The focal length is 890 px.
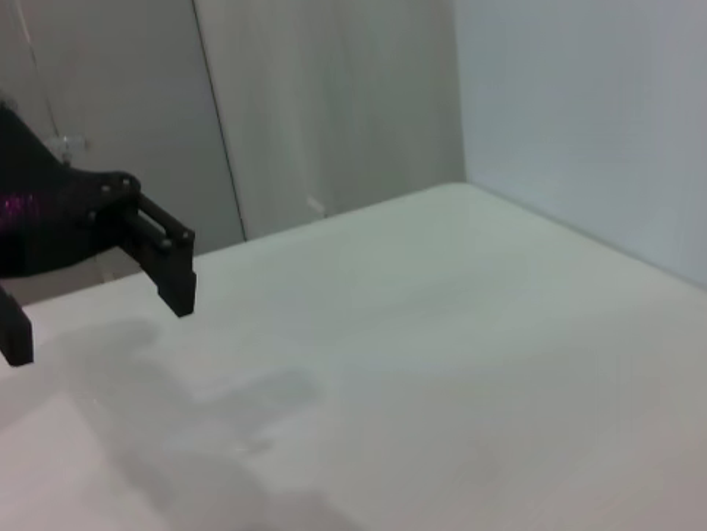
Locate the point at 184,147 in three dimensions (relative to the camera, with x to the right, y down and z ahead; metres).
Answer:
(-0.394, -0.276, 2.088)

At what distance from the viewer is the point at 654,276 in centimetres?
66.1

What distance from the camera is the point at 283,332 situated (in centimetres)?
65.4

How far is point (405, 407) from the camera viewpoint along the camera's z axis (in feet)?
1.80

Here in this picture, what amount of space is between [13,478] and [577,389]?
33.7cm

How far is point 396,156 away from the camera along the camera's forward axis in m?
1.40

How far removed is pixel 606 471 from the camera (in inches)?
18.58

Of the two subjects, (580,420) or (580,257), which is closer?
(580,420)

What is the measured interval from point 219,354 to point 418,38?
0.74m

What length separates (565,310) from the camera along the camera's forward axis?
63.4 cm

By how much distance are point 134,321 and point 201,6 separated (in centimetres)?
146.0

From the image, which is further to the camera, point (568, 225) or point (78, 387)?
point (568, 225)

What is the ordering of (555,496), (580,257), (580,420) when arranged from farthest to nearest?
(580,257) → (580,420) → (555,496)

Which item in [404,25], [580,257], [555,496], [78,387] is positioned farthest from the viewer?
[404,25]

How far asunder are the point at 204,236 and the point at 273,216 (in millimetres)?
258

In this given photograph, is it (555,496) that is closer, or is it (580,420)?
(555,496)

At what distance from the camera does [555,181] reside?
2.484 ft

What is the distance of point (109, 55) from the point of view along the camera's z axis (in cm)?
195.5

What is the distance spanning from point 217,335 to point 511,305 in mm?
217

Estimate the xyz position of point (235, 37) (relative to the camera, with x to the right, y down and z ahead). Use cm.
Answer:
(-24.8, -48.0, 187.3)

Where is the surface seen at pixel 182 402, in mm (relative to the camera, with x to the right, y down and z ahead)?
(-110, 89, 585)

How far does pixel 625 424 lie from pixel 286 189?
4.675ft

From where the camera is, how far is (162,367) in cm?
62.8
